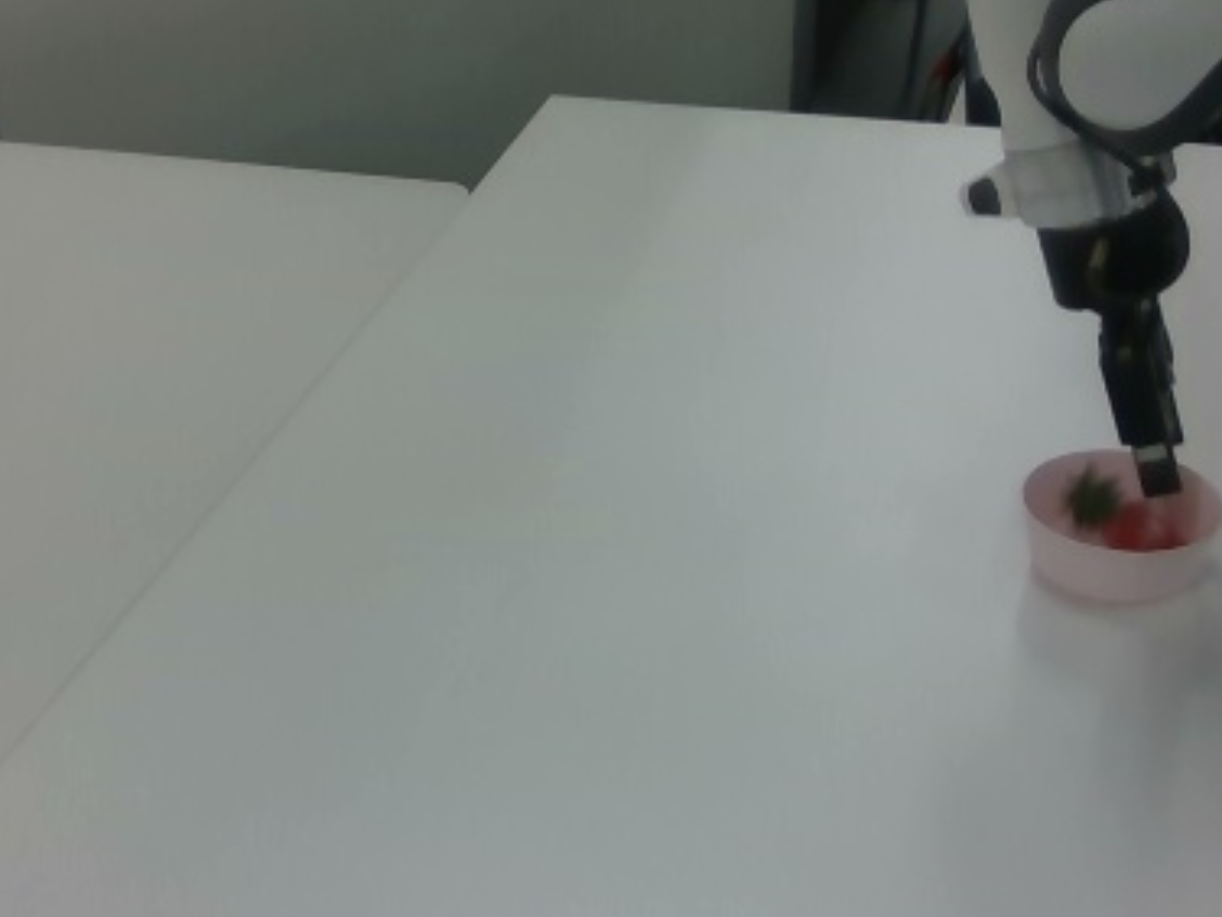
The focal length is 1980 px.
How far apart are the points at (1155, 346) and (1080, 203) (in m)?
0.10
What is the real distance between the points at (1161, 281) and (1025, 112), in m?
0.13
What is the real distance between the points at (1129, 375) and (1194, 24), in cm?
23.1
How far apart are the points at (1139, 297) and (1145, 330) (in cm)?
2.0
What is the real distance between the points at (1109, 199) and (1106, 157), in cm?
2.4
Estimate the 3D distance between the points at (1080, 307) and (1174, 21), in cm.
22.8
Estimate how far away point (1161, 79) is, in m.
0.97
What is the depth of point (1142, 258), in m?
1.13
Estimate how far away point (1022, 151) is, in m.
1.12
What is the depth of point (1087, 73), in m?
0.98
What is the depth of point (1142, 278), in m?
1.13
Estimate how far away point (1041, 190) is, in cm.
112.6
